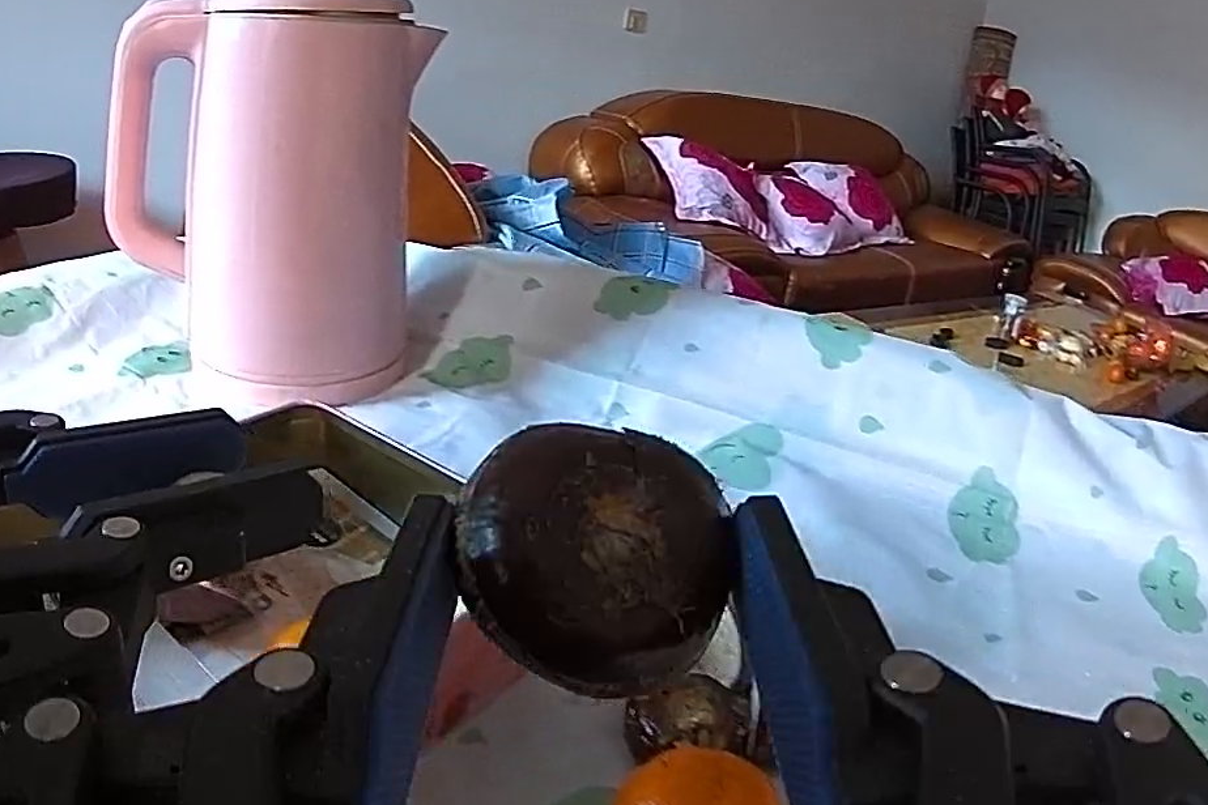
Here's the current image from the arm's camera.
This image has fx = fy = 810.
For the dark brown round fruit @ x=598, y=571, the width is 4.0 centimetres.
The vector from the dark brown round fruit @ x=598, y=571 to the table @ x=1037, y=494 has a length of 38.7 centimetres.
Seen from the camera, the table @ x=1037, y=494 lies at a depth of 39.2 centimetres.
